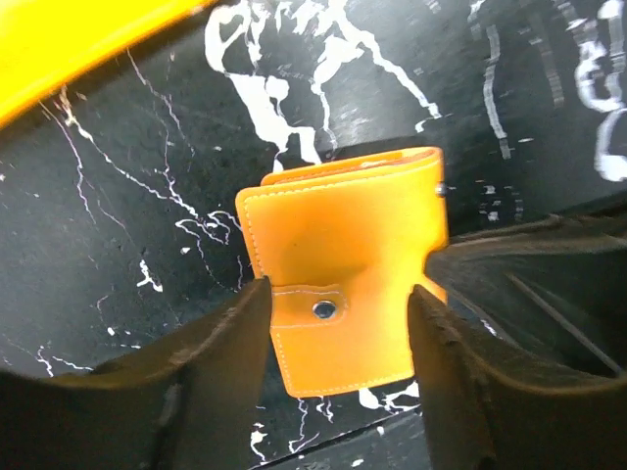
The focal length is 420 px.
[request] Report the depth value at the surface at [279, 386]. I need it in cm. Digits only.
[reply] 21.5
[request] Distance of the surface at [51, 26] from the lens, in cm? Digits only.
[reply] 13.4
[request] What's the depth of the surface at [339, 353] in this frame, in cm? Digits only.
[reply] 18.5
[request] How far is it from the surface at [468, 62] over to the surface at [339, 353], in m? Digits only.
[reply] 0.132
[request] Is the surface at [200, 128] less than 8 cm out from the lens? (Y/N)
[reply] N
